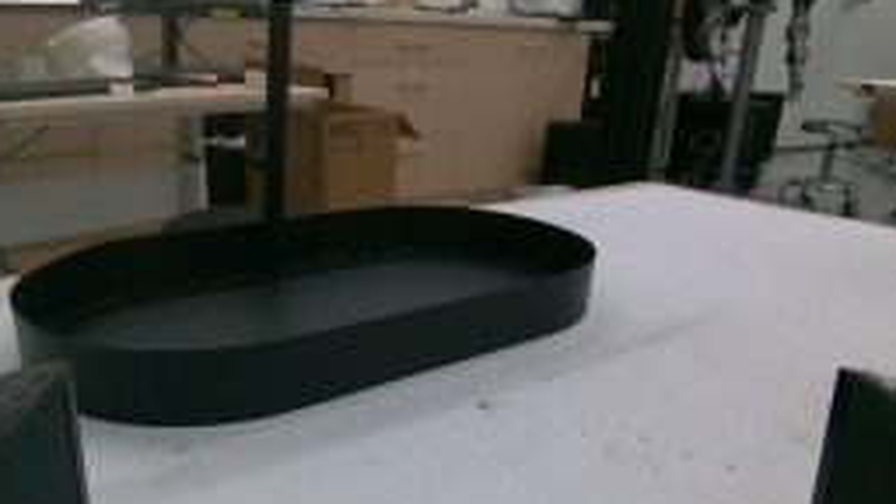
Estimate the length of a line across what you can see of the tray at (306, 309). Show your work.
True size ≈ 25.8 cm
Opposite edges: (17, 348), (591, 281)
Apparent size = √((591 − 17)² + (348 − 281)²) = 578 px
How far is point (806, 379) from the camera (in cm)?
32.9
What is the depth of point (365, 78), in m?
2.788
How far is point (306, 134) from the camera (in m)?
2.289
